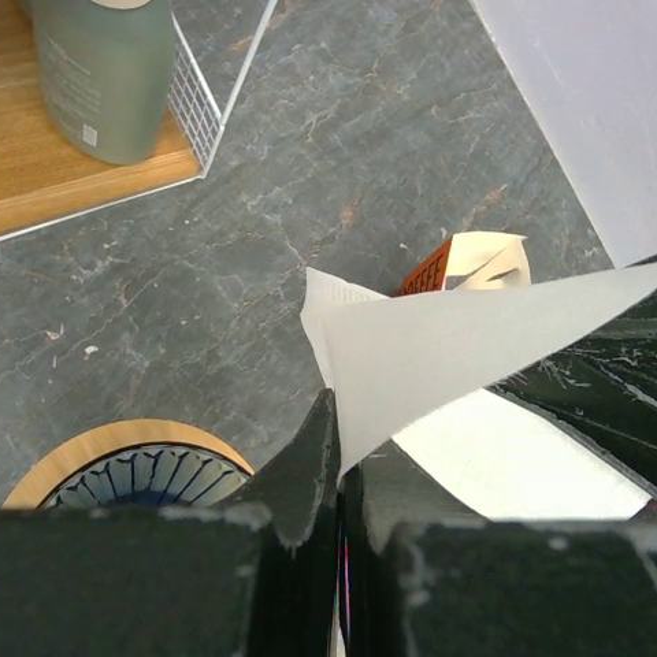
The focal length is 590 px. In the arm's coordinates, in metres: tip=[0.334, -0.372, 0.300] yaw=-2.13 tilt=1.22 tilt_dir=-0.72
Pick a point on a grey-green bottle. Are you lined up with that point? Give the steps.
Grey-green bottle: pixel (106, 48)
Spot straight below the gripper: (344, 403)
Gap right in the picture ≈ -0.074 m
Gap up in the picture ≈ 0.207 m
Picture right, in the arm's axes = (cos(yaw), sin(yaw)) = (cos(-2.13), sin(-2.13)) = (-0.531, -0.848)
Picture up, in the arm's axes = (-sin(yaw), cos(yaw)) = (0.848, -0.531)
Move = gap right · picture right + gap up · picture up = -0.074 · (-0.531, -0.848) + 0.207 · (0.848, -0.531) = (0.215, -0.047) m
New position = tip + move = (0.334, -0.372) + (0.215, -0.047) = (0.549, -0.419) m
Distance to move = √(0.215² + (-0.047)²) = 0.220 m
Lined up (within 0.02 m)? 0.220 ≥ 0.02, so no
